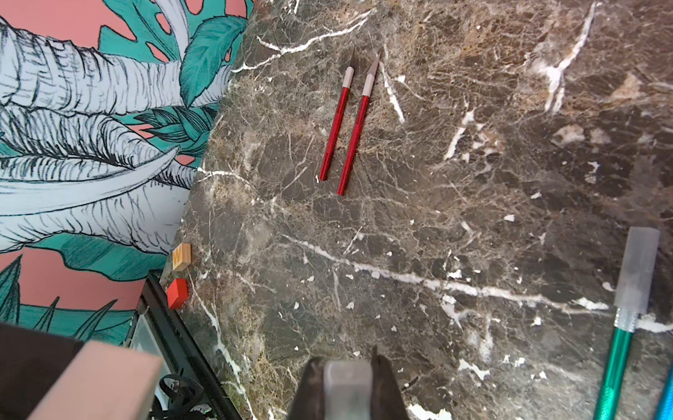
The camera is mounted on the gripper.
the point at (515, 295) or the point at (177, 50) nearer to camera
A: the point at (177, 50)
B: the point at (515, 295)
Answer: B
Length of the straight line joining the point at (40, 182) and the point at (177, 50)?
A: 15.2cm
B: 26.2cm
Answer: B
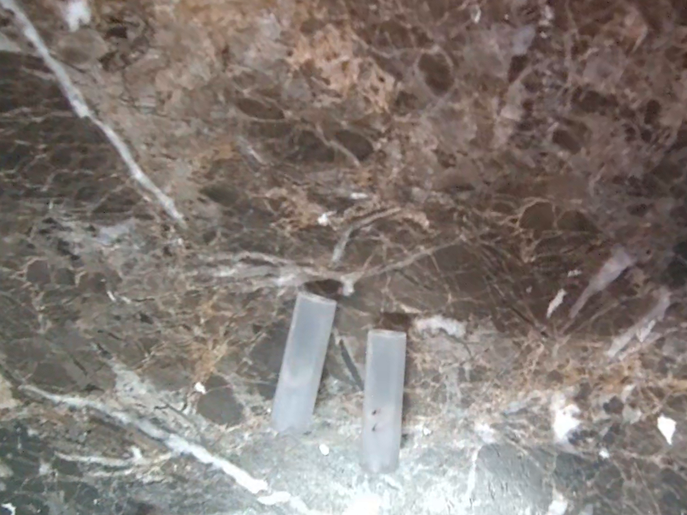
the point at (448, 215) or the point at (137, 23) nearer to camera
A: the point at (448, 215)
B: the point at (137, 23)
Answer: A
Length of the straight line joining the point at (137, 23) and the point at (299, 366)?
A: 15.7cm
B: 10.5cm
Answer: B
